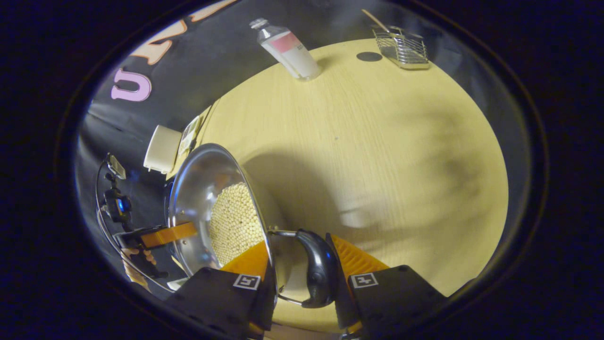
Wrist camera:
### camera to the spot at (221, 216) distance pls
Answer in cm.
22.7 cm.

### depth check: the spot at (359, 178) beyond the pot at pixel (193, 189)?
No.

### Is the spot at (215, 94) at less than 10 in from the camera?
No.

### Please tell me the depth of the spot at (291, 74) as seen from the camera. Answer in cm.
23.8 cm.

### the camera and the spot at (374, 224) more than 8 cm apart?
Yes.

